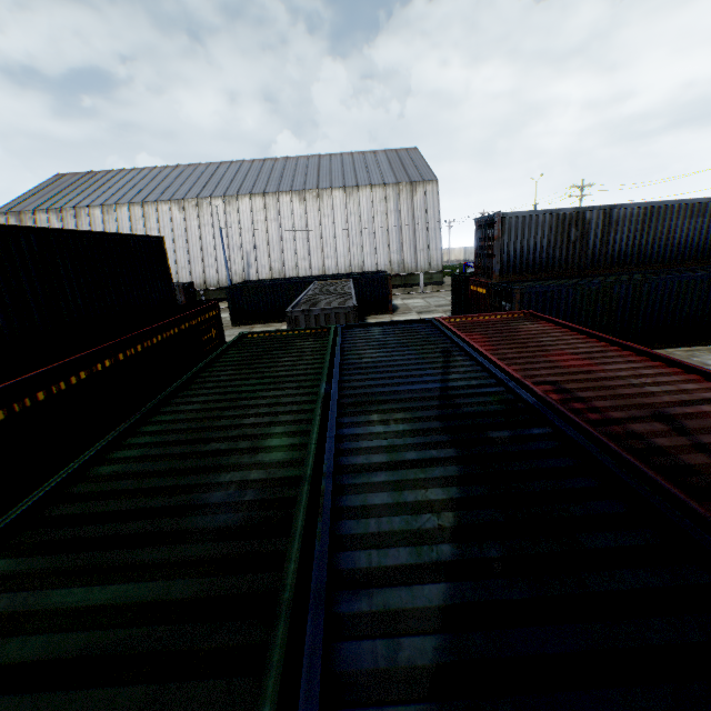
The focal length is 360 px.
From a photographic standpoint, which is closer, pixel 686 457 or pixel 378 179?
pixel 686 457

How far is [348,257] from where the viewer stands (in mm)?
38656

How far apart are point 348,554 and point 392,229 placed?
129ft

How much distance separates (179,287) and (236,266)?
7061mm

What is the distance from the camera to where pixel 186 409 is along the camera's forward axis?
5086mm

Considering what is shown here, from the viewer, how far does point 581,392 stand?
467cm

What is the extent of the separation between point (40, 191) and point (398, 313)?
4661 centimetres

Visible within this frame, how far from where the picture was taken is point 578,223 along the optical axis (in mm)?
15789

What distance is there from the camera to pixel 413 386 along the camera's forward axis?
5.31 metres

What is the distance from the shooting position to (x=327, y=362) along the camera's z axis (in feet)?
20.9

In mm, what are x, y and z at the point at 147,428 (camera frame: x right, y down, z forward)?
(-2689, 939, 4590)

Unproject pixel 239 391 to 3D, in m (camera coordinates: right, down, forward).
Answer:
(-1.84, 0.57, 5.64)

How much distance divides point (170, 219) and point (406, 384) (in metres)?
41.7

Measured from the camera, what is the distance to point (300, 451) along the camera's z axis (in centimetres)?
378

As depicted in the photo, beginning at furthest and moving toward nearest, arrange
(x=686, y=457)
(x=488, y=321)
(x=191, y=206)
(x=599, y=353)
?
(x=191, y=206) > (x=488, y=321) > (x=599, y=353) > (x=686, y=457)

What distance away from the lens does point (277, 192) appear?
38.1m

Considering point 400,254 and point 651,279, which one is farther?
point 400,254

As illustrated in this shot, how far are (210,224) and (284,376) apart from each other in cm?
3806

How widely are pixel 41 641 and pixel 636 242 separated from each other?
2127 centimetres

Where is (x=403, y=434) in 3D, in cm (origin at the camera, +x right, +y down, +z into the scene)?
(54, 89, 400)

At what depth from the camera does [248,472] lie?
3.48 metres

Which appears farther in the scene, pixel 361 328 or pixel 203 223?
pixel 203 223

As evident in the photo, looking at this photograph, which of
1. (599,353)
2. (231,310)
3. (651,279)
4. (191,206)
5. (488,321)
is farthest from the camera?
(191,206)
